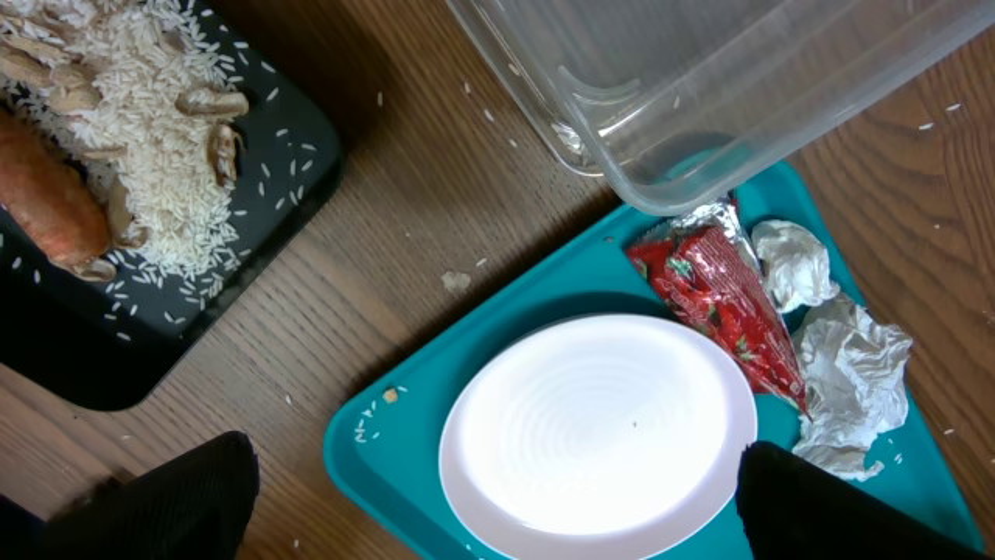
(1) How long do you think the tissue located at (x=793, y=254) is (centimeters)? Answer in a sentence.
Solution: At full length, the tissue located at (x=793, y=254) measures close to 4.6 cm.
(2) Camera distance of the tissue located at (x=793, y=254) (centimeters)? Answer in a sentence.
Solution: From the lens, the tissue located at (x=793, y=254) is about 24.8 cm away.
